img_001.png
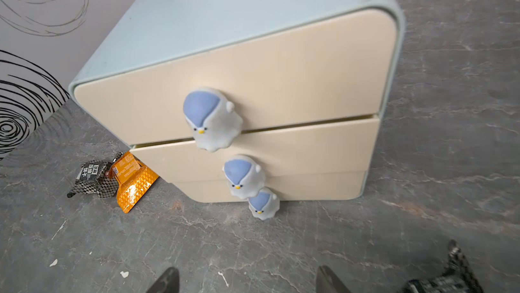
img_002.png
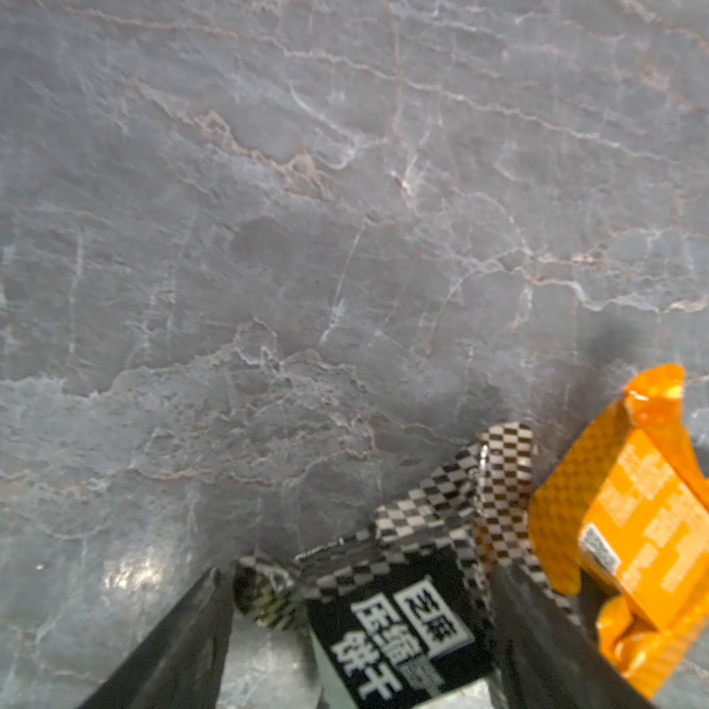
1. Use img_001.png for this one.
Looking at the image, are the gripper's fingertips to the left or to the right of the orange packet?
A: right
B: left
A
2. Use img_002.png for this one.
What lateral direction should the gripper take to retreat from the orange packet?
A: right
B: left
B
